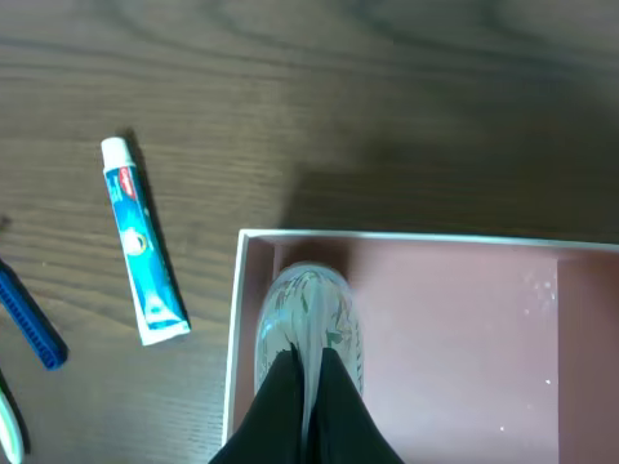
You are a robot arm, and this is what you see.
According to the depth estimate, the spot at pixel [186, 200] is thirty centimetres from the camera.
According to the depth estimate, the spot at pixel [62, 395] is thirty centimetres from the camera.
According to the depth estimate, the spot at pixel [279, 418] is six centimetres from the camera.
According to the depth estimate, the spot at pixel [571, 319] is twenty-five centimetres from the camera.
